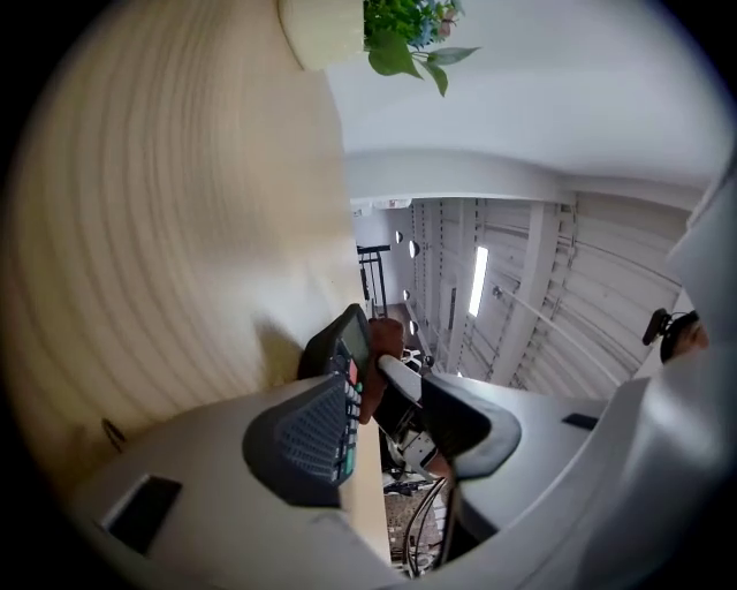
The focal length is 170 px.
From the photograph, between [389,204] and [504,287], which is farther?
[504,287]

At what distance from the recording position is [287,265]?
0.377ft

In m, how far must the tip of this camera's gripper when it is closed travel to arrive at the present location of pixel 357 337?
0.06

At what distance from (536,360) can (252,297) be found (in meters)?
3.12

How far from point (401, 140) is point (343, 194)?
1.891ft

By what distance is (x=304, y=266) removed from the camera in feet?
0.48

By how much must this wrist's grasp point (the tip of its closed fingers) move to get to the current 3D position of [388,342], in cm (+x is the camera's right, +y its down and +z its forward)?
(0.2, 2.2, 12.7)

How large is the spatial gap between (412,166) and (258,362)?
1.22 meters

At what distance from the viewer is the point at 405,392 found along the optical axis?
18.3cm

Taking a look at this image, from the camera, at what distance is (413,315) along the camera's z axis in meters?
4.41

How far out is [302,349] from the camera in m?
0.12

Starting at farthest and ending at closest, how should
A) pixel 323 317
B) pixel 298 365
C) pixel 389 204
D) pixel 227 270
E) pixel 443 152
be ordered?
pixel 389 204
pixel 443 152
pixel 323 317
pixel 298 365
pixel 227 270

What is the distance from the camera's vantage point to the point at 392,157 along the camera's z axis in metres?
0.92

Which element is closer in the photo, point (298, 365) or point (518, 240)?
point (298, 365)

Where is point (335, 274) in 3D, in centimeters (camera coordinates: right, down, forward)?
(-7.3, -2.3, 26.9)

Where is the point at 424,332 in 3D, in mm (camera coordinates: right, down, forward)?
(1115, 1134, 4397)

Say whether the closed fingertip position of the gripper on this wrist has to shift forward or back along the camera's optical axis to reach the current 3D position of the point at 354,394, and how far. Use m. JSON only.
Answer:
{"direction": "forward", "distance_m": 0.033}

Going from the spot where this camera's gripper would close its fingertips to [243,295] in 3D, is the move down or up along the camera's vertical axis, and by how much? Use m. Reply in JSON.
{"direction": "up", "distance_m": 0.050}

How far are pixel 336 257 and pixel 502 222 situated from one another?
9.862 ft

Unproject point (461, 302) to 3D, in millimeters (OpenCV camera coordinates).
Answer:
(1720, 290, 3569)

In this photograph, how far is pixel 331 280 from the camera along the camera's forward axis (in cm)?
23.6

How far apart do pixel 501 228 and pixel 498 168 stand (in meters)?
1.78

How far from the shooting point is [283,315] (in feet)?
0.34

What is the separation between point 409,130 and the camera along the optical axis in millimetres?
593

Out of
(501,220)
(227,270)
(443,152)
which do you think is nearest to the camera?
(227,270)

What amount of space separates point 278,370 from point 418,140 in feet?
3.37

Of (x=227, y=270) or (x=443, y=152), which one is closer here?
(x=227, y=270)
